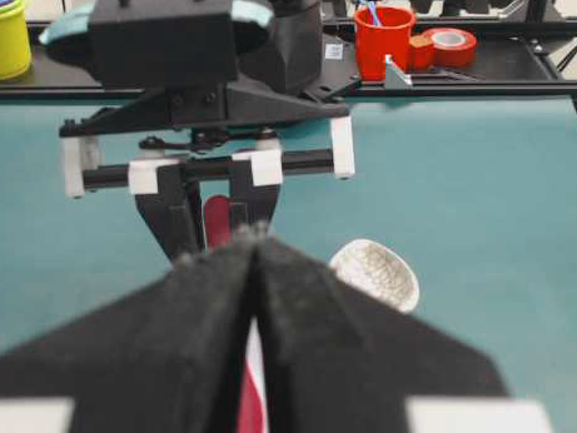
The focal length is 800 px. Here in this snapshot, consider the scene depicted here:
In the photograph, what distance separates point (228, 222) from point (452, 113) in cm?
40.5

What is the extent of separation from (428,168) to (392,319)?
2.002 ft

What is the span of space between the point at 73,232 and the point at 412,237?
254mm

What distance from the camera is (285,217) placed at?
61.9 cm

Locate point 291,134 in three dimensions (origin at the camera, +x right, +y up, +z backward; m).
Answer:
(0.002, 0.074, -0.720)

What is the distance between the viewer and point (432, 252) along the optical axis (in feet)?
1.918

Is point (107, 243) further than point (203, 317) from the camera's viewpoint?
Yes

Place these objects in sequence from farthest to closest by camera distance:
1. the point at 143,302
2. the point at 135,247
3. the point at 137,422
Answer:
the point at 135,247 → the point at 143,302 → the point at 137,422

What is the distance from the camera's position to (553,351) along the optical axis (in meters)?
0.508

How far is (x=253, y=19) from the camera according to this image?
0.337m

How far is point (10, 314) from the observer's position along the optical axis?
1.719 feet

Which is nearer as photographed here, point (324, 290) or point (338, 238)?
point (324, 290)

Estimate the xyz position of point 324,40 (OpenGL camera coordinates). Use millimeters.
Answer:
(38, 186, -846)

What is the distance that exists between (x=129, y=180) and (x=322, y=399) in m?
0.338

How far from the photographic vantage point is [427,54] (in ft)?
2.724

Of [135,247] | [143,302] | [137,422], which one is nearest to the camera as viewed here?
[137,422]

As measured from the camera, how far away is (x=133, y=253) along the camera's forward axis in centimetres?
57.8

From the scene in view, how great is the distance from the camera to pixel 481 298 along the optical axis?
547mm

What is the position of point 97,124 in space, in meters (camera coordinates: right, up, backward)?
(-0.095, 0.046, -0.391)

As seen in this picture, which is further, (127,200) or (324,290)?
(127,200)

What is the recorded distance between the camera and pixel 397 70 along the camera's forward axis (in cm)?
78.6

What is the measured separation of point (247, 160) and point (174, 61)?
0.072 m

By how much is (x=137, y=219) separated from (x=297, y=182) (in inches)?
5.35
